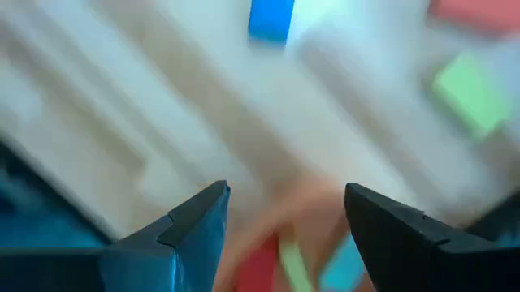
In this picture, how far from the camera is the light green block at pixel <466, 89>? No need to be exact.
20cm
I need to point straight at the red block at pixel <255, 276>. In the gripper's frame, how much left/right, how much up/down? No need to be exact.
2cm left, then 13cm down
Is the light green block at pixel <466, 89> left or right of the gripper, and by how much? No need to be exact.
14cm right
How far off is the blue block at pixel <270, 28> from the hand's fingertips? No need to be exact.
13cm
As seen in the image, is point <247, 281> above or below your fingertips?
below
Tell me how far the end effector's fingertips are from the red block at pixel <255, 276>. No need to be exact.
15cm
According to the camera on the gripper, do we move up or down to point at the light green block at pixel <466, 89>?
up
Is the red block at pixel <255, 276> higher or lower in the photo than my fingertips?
lower
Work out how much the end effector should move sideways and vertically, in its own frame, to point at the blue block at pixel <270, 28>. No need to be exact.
1cm left, then 7cm up
